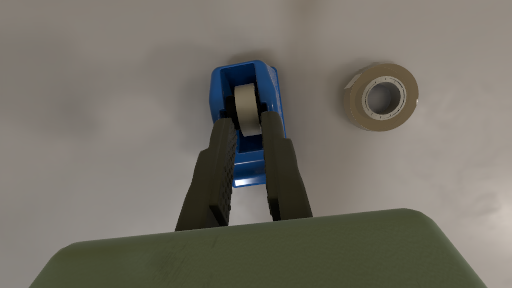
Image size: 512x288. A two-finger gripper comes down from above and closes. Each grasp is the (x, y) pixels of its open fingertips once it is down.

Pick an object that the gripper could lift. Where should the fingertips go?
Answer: [[377, 52], [377, 142]]

